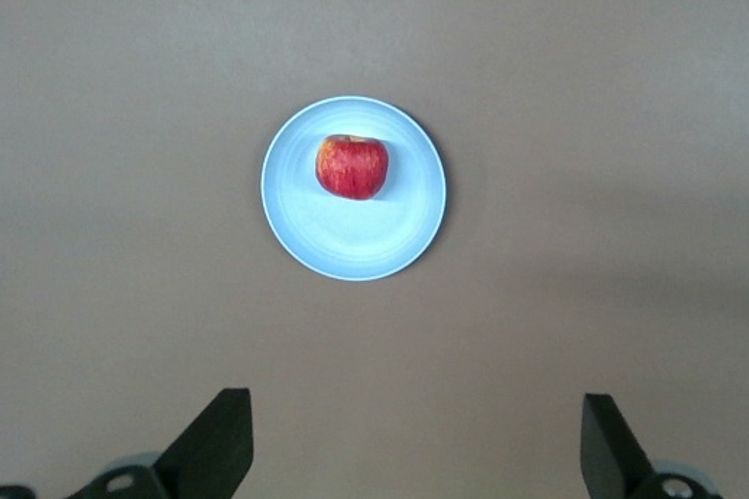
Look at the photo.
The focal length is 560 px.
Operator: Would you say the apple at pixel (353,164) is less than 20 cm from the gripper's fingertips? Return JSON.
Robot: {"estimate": false}
